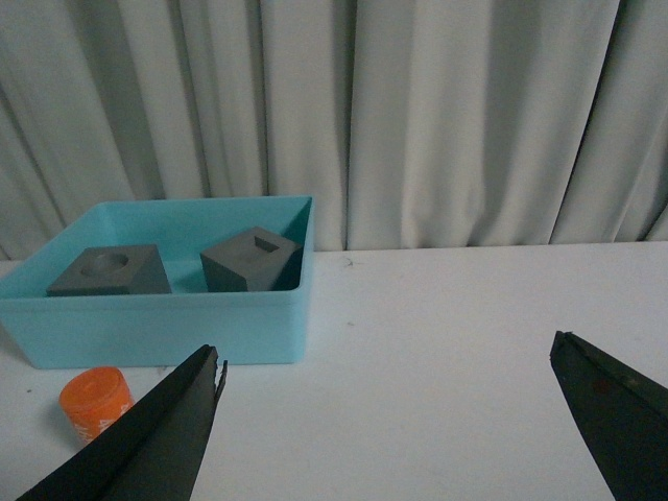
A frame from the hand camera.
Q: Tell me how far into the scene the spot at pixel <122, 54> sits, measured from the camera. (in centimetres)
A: About 51.1 cm
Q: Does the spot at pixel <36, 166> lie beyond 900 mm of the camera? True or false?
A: False
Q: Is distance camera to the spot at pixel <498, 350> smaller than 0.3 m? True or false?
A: False
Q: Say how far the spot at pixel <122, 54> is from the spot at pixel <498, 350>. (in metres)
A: About 0.572 m
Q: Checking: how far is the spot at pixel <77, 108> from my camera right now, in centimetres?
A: About 53.1 cm
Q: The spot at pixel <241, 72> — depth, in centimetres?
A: About 50.4 cm
